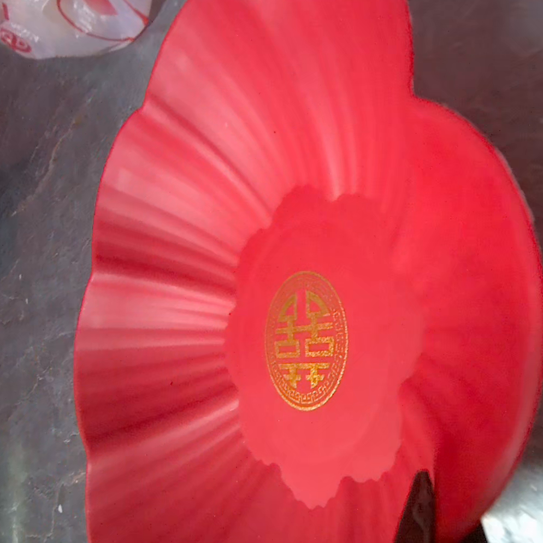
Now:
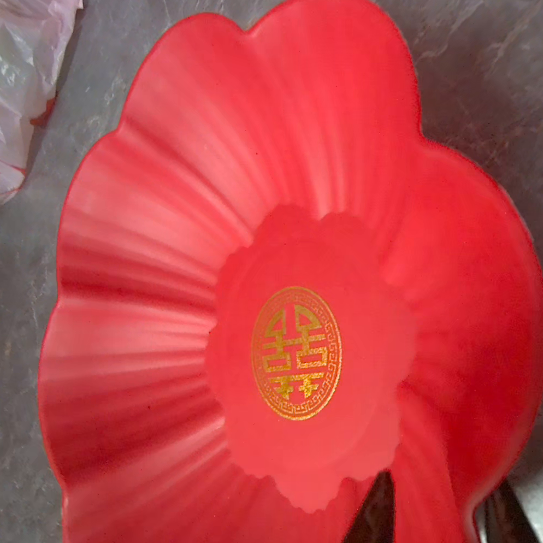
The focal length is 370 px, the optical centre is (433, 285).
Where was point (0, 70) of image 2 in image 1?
out of view
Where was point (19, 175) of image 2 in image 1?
[139, 23]
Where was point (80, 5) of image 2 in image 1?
out of view
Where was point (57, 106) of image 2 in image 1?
out of view
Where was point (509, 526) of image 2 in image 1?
on the gripper
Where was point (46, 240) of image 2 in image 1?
hidden
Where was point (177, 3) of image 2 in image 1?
out of view
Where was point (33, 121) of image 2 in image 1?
out of view
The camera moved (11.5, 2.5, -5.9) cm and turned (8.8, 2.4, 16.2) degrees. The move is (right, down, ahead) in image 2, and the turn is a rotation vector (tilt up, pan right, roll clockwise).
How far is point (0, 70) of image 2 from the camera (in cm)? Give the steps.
Match in image 1: out of view, so can't triangulate
Estimated depth ≈ 27.6 cm
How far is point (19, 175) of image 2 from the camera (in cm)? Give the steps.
Match in image 1: (139, 23)
Lens distortion: small, but non-square pixels can throw off triangulation
Estimated depth ≈ 32.8 cm
